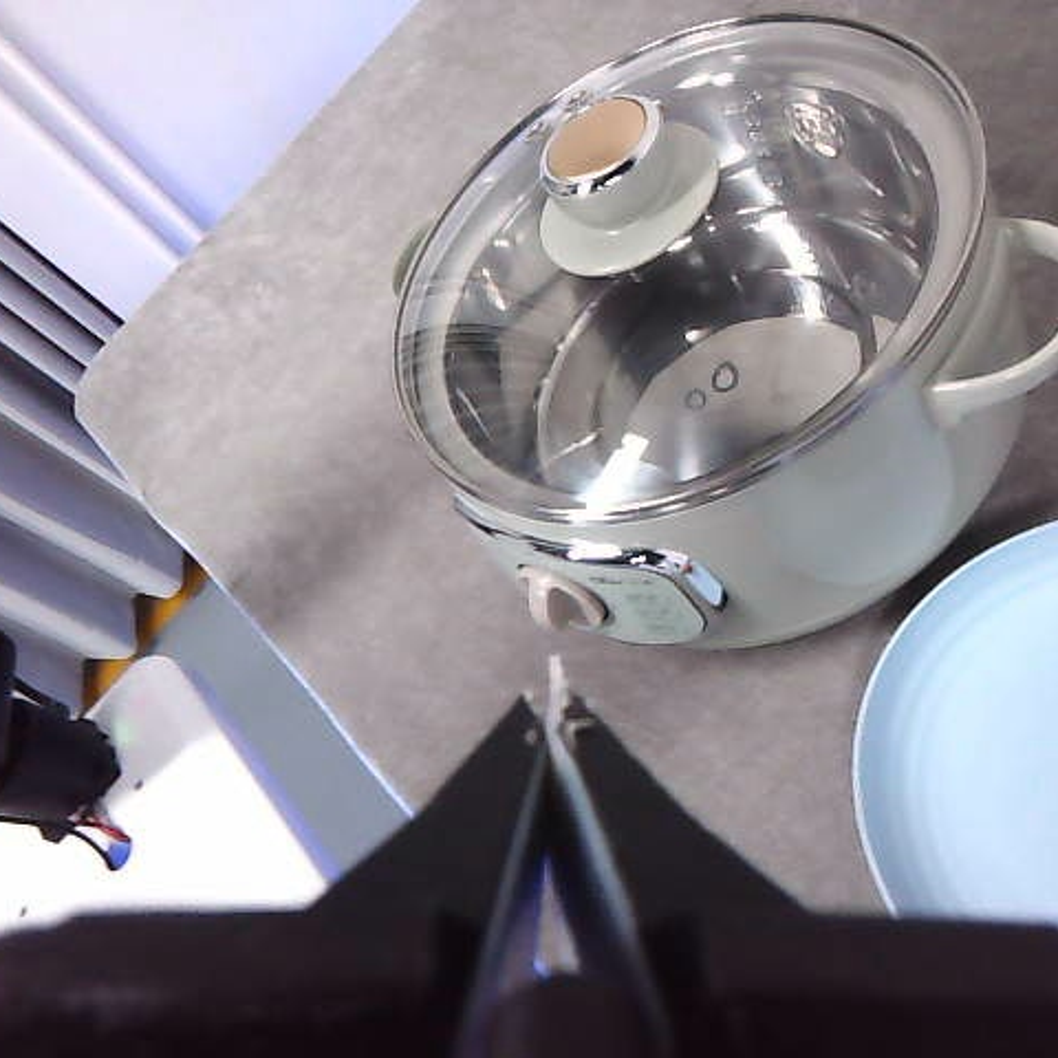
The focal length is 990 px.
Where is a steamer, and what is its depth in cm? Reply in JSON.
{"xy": [865, 508], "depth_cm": 35.0}
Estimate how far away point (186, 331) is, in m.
0.775
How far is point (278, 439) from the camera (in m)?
0.658
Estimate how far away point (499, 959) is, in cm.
8.4
